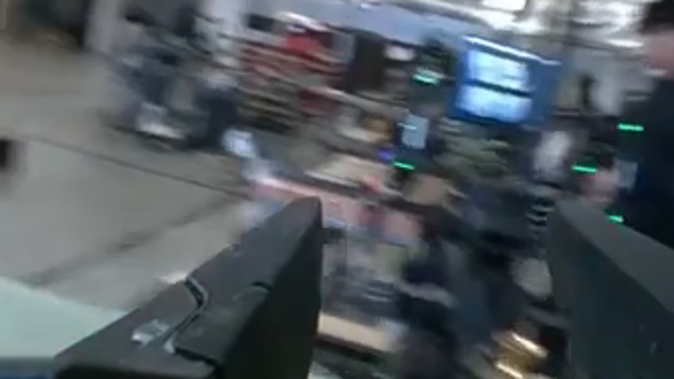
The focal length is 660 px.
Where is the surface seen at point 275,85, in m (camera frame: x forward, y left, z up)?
(4.852, 0.450, 0.777)

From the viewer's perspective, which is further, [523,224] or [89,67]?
[89,67]

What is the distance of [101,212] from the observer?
3872mm

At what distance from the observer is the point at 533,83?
309.3 centimetres

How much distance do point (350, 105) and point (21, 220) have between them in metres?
2.25

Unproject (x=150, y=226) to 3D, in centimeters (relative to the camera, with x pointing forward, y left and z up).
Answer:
(380.6, 104.7, -20.2)

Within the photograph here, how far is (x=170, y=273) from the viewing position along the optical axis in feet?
10.76

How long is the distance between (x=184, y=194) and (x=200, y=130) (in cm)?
67.3

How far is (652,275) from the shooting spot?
0.08 m

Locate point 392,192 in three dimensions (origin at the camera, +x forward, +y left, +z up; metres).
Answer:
(1.899, -0.163, -0.006)

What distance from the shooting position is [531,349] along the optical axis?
0.59 meters

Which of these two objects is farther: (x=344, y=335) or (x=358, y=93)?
(x=358, y=93)

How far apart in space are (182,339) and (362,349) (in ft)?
2.80

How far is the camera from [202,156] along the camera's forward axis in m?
5.02

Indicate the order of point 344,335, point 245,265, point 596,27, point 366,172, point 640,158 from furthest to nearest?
point 596,27, point 366,172, point 640,158, point 344,335, point 245,265

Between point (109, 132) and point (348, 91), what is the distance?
1.89m

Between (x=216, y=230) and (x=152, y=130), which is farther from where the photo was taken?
(x=152, y=130)

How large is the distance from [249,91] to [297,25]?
0.61 meters

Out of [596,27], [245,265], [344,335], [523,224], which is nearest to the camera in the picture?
[245,265]

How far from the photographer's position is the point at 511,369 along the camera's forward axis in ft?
1.99

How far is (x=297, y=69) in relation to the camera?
4793 mm

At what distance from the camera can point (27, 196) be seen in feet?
12.73

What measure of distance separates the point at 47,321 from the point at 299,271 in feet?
1.51
